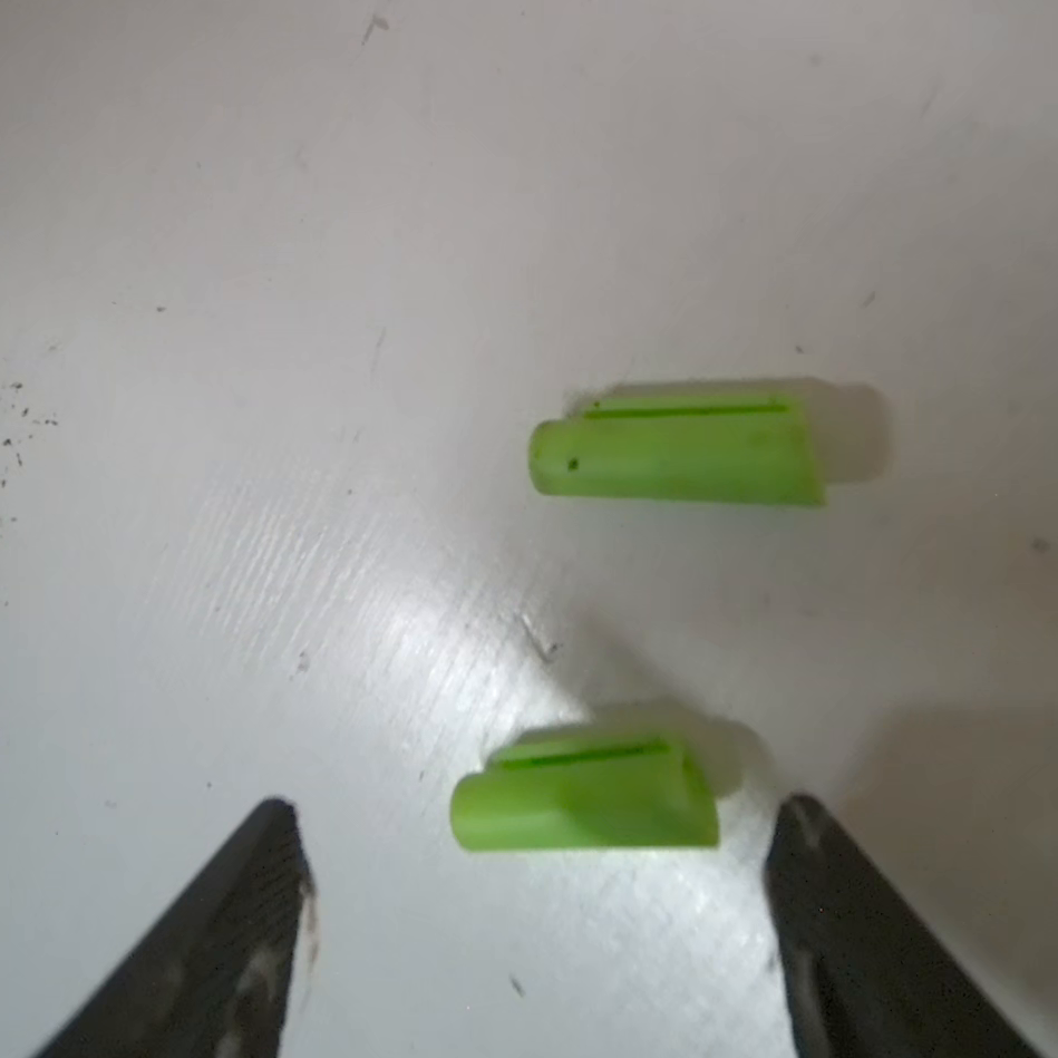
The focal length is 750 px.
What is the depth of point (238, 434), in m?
0.15
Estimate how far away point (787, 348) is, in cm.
10.6
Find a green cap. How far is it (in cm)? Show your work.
Location: (579, 788)
Edges: (452, 793), (710, 788)
Apparent size = sqrt((710 - 452)^2 + (793 - 788)^2) = 258 px
True size: about 3.9 cm
Distance = focal length * true size / apparent size = 750 * 3.9 / 258 = 11.3 cm
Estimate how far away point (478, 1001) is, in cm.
12.7
